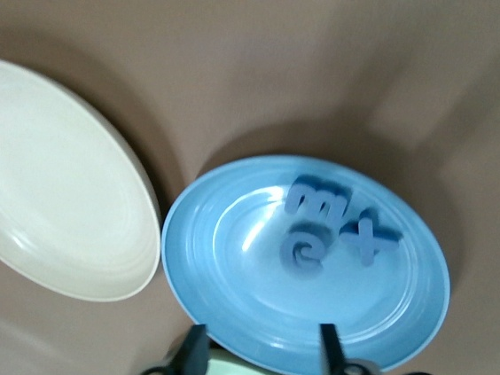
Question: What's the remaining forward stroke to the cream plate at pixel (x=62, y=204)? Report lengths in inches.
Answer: roughly 5.0 in

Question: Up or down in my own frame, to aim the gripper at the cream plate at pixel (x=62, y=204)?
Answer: up

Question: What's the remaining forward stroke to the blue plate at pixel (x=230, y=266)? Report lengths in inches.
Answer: roughly 4.1 in

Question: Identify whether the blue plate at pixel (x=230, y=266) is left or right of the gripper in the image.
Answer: left

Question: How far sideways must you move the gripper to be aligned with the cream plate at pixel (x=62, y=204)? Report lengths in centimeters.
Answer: left 17.4 cm

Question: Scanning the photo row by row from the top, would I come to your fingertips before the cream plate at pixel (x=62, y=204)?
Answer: no

